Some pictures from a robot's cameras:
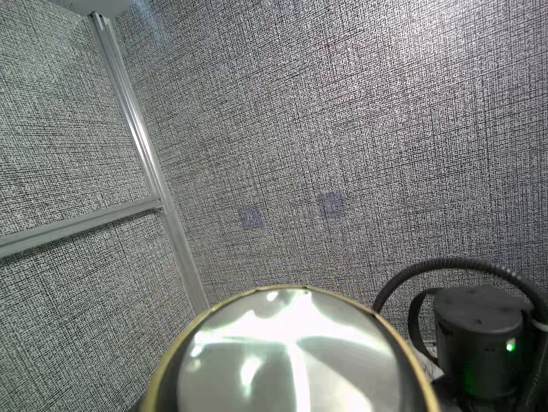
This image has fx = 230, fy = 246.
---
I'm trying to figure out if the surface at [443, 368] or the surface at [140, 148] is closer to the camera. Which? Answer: surface at [443, 368]
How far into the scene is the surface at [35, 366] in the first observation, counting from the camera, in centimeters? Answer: 43.7
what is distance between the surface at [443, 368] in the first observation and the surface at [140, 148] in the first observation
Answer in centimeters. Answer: 78.7
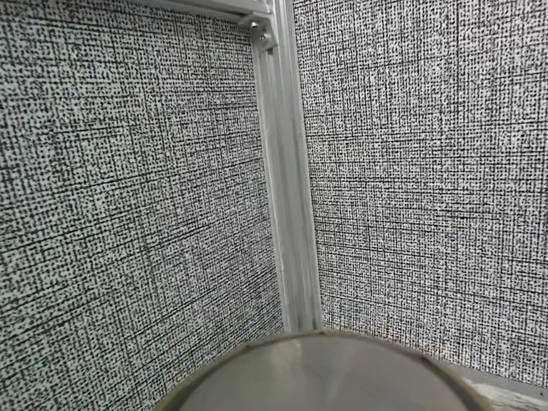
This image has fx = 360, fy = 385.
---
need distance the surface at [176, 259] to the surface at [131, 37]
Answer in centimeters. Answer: 19.3
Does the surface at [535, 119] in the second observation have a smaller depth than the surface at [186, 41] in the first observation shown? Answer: Yes.
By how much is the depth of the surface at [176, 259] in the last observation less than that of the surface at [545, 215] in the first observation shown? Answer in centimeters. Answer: 6.2
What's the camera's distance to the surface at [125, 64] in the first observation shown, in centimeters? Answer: 67.0
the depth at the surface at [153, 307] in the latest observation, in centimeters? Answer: 36.1
